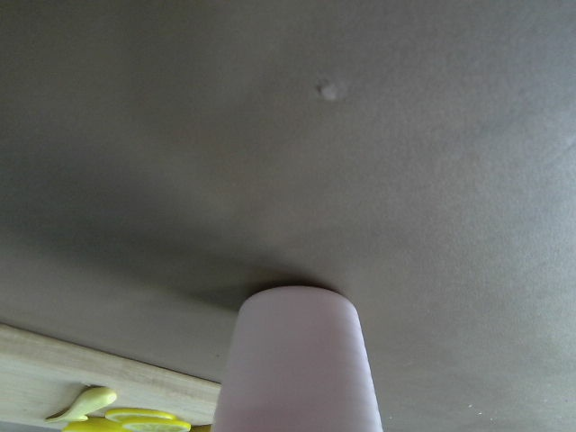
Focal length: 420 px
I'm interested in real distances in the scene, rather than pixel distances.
**Question:** What is the direct line distance between point <31, 395> and point <399, 135>?
**Answer:** Looks like 33.7 cm.

**Question:** Compute the norm of the vector from point <261, 335> to point <4, 310>.
**Answer:** Just about 14.8 cm.

**Question:** farther from camera: point <31, 395> than point <65, 157>? Return a boolean.
**Answer:** True

**Question:** Along the viewing direction, how far away is point <319, 208>?
**Answer:** The depth is 14.1 cm.

